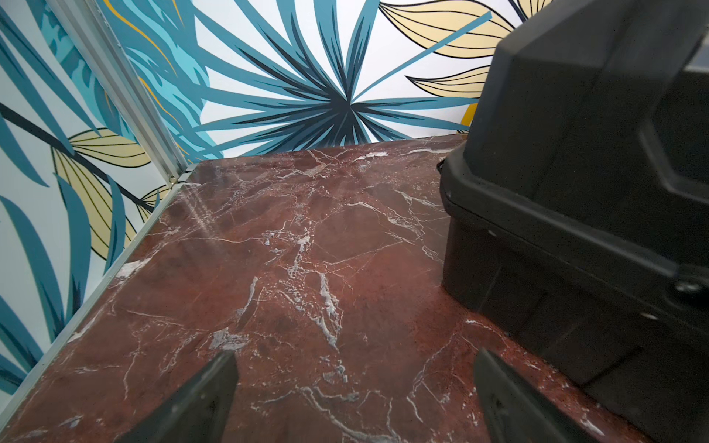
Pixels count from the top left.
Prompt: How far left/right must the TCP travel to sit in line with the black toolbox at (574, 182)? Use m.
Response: 0.087 to the right

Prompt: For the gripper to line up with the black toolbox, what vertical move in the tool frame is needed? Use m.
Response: 0.057 up

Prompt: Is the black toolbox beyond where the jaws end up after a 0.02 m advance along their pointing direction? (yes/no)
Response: Yes

